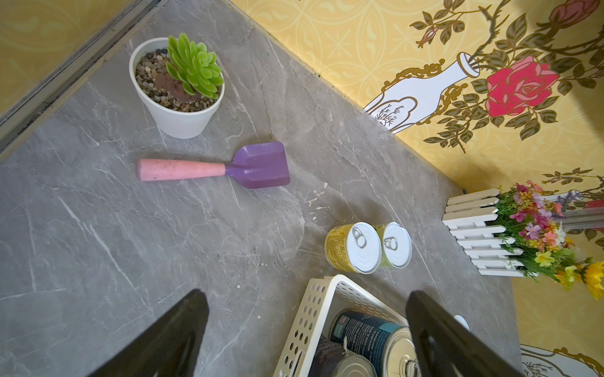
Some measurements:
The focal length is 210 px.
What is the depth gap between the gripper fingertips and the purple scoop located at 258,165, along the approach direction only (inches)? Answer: roughly 9.9 inches
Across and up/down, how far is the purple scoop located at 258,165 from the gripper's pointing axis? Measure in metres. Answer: 0.072 metres to the left / 0.041 metres down
